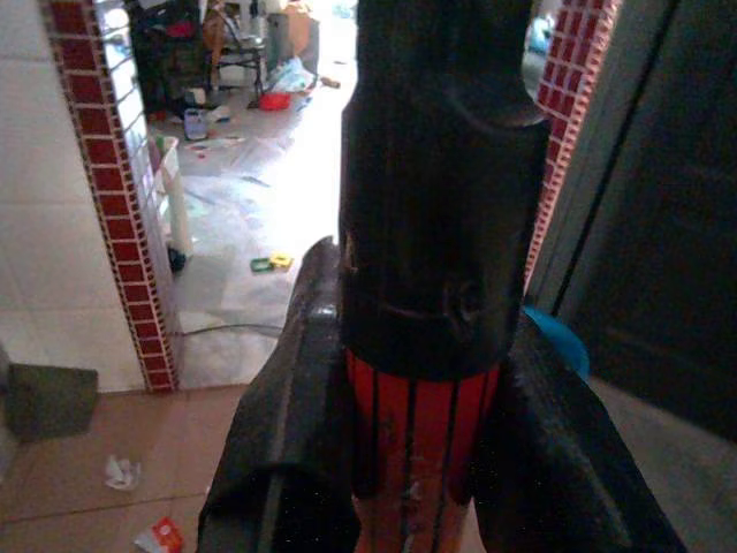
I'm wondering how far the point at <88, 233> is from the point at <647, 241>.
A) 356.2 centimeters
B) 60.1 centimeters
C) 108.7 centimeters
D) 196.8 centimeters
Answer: C
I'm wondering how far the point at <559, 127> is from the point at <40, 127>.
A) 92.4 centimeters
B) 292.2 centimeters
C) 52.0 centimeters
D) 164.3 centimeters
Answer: A
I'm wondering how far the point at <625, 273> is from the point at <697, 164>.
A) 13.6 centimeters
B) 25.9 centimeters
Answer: B
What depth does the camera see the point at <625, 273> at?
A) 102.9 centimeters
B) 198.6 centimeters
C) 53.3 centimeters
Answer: A
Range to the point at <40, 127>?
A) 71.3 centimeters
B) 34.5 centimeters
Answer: A
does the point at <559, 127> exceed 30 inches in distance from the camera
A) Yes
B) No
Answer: A
